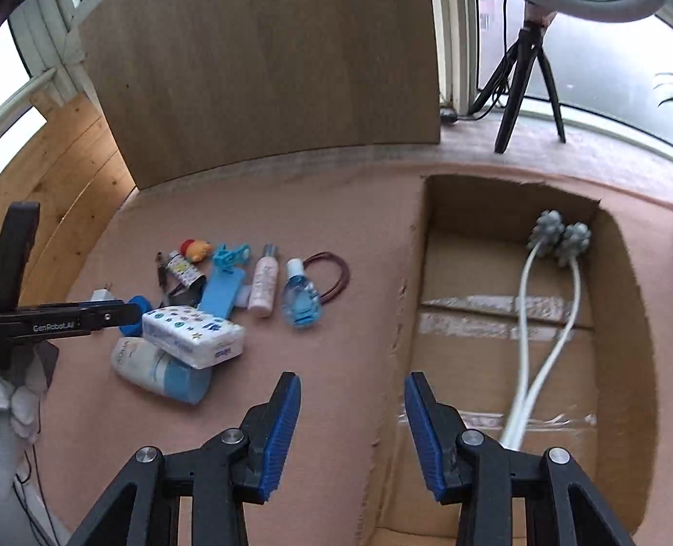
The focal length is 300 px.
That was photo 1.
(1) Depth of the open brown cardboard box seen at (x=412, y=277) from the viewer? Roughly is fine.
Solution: 180 mm
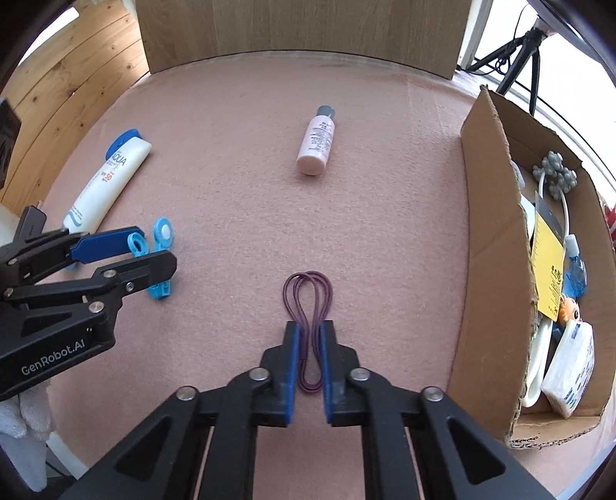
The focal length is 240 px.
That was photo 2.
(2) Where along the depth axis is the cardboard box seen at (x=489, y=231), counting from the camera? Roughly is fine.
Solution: 111 mm
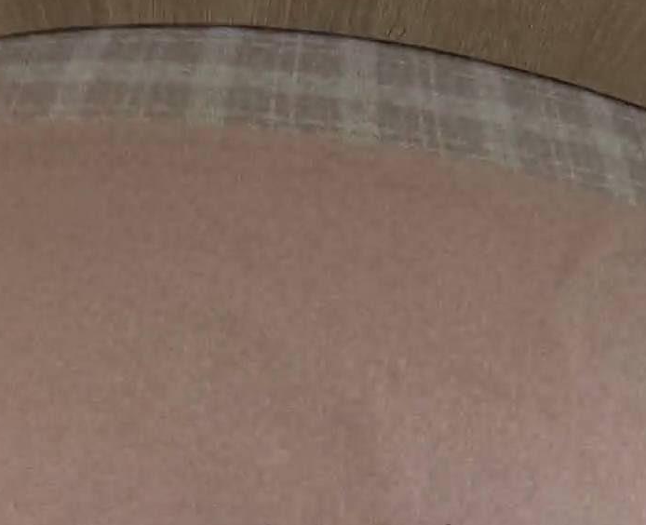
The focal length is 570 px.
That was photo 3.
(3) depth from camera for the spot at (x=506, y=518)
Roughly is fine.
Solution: 125 mm
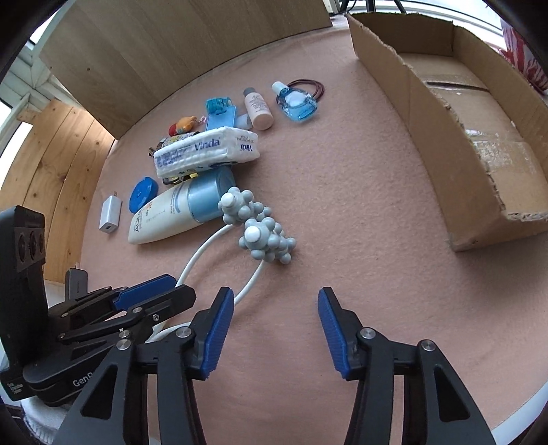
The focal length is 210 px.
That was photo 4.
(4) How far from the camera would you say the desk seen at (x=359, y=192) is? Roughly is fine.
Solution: 136 mm
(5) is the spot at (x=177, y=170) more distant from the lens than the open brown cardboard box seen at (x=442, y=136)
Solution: yes
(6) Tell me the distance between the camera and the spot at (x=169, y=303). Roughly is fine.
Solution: 114 mm
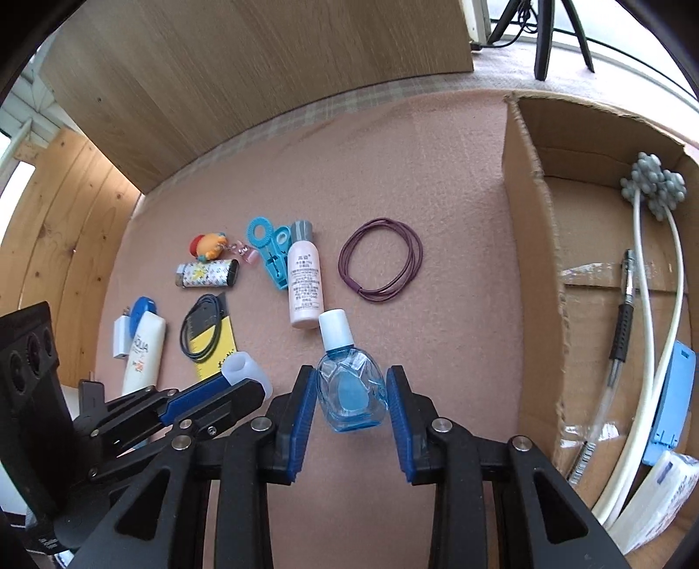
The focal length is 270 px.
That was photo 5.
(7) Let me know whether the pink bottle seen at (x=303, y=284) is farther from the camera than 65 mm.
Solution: yes
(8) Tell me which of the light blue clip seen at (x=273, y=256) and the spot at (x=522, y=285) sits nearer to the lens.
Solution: the spot at (x=522, y=285)
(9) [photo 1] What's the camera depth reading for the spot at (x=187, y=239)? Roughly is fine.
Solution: 342 mm
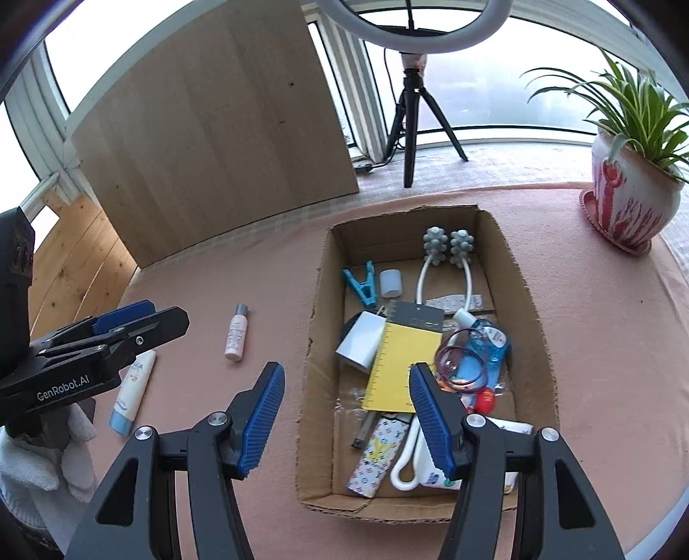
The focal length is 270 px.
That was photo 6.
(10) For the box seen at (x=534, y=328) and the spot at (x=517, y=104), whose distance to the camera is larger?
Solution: the spot at (x=517, y=104)
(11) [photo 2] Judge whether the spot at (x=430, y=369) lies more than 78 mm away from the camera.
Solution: yes
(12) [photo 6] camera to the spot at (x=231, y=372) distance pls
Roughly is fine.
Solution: 275 mm
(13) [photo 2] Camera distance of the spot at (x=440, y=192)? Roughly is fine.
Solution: 154 mm
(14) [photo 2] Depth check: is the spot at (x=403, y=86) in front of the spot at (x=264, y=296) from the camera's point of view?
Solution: no
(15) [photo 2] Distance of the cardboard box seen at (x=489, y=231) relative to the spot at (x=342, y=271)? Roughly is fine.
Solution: 95 mm
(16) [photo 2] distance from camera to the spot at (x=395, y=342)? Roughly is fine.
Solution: 123 mm
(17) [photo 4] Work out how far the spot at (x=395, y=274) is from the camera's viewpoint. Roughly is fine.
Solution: 113 mm
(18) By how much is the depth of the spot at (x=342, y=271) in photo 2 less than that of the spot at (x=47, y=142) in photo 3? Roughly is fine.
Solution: 28 mm
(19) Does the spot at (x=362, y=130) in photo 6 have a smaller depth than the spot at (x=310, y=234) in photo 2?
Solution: no
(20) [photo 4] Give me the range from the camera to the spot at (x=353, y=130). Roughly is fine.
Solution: 150 mm
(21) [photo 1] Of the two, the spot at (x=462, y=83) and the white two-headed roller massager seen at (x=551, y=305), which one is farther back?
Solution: the spot at (x=462, y=83)
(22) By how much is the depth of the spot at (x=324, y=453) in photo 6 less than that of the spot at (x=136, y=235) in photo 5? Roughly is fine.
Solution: 142 mm
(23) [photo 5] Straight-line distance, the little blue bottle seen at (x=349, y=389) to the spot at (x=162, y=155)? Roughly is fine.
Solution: 435 mm
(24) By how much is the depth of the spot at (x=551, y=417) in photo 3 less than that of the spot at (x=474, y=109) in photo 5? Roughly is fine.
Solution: 30 mm
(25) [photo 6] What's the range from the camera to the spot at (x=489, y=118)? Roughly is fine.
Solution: 415 mm
